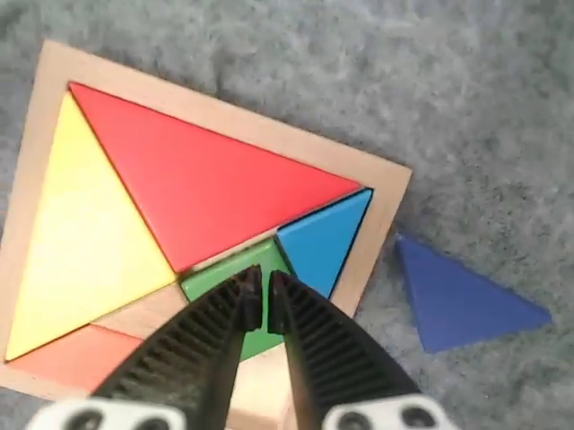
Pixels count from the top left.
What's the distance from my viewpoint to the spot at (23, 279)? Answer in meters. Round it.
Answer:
0.14 meters
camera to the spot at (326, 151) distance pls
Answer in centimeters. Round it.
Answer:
13 centimeters
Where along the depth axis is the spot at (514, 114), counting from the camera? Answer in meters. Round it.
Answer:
0.14 meters
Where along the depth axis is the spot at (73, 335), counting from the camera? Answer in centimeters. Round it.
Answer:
14 centimeters
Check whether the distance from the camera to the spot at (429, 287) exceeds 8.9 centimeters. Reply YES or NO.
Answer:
YES
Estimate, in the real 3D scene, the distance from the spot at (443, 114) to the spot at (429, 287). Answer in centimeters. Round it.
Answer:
6 centimeters
